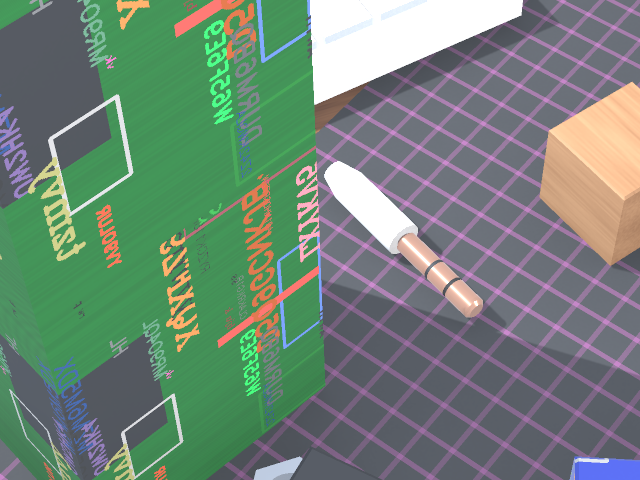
[request] Depth check: which is nearer the camera, the plug seen at [398, 234] or the point at [92, 173]?
[reply] point at [92, 173]
[request] In this picture, how far from the camera is the point at [192, 475]? Report lengths in mm. A rough figure will do. Just the number.
[reply] 381
[request] What depth would a depth sensor at the camera report for the cube seen at [598, 173]? Report lengths in mm. A rough figure will do. Just the number.
[reply] 407
[request] is the point at [274, 393] nearer to camera compared to the point at [92, 185]
[reply] nope
